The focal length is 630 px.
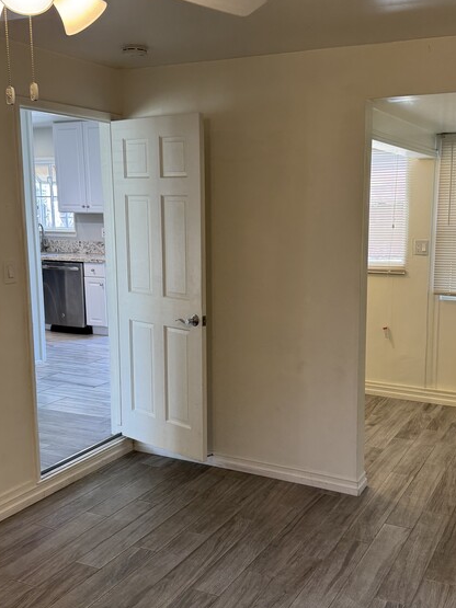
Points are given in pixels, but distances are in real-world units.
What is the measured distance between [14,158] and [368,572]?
260 centimetres

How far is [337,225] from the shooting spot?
131 inches

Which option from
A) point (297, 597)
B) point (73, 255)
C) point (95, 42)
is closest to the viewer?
point (297, 597)

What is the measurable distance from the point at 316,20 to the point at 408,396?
134 inches

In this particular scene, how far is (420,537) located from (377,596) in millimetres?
551

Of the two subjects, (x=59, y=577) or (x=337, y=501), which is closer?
(x=59, y=577)

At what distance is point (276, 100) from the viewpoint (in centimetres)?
342

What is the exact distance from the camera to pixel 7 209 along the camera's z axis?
321 centimetres

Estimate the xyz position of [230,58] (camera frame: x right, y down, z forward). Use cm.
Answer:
(2, -137, 351)

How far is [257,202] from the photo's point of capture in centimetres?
357

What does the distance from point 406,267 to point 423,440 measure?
1.56 meters

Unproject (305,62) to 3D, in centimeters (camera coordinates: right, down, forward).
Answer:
(41, -128, 330)

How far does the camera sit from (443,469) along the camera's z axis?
378 centimetres

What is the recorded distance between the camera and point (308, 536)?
3.06 metres

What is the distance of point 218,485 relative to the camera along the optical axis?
366cm

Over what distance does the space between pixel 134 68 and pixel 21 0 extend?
8.55 ft

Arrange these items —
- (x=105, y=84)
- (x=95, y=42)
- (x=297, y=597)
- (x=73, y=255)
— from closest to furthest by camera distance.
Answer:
(x=297, y=597) < (x=95, y=42) < (x=105, y=84) < (x=73, y=255)

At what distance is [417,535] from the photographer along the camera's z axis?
3.03m

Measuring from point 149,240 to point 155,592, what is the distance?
1956 mm

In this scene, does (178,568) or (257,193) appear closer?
(178,568)

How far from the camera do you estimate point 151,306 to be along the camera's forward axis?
12.6ft

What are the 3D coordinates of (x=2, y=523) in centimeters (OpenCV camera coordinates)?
(-113, 111, 326)

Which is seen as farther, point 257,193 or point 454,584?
point 257,193
